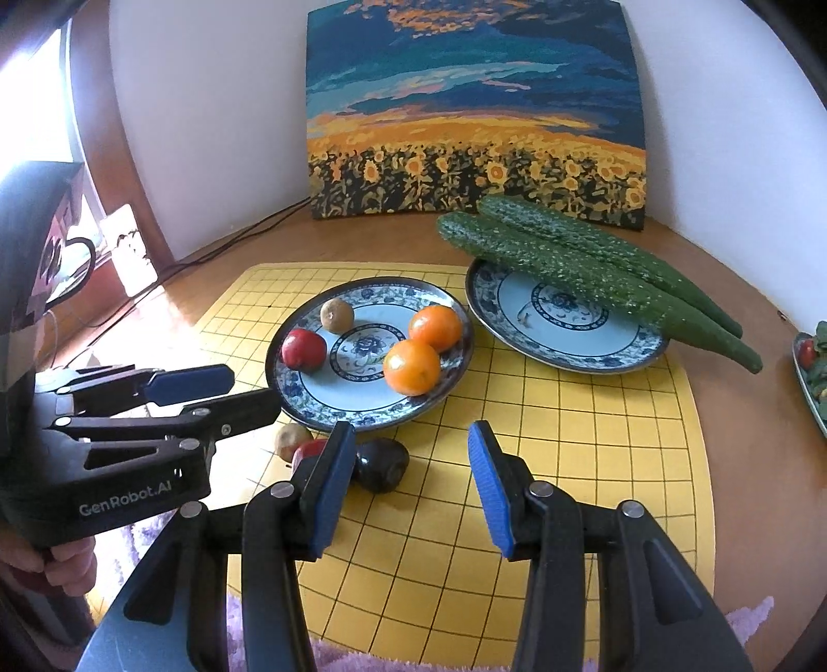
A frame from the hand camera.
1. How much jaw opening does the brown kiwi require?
2.5 cm, roughly.
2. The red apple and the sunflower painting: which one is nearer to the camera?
The red apple sits closer.
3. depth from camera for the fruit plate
Looks like 18.8 cm.
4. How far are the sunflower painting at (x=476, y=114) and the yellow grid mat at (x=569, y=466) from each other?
The distance is about 40.7 cm.
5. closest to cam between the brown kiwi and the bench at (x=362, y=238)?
The brown kiwi is nearer.
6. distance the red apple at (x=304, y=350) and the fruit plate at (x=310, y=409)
I get 3.8 cm.
